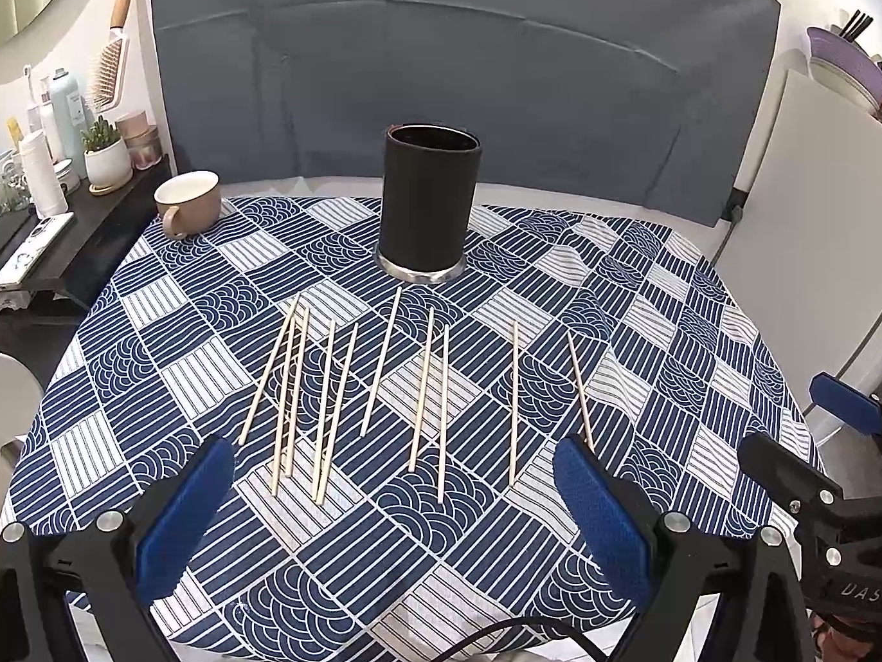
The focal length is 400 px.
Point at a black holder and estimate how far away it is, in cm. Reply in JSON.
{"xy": [430, 161], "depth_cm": 36.9}
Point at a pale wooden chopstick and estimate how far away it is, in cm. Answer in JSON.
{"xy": [384, 350], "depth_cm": 38.7}
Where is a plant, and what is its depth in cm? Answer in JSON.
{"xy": [101, 136], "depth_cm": 44.2}
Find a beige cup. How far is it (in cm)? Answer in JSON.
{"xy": [187, 199], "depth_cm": 46.3}
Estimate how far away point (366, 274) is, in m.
0.48
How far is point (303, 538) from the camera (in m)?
0.26
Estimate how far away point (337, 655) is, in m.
0.20
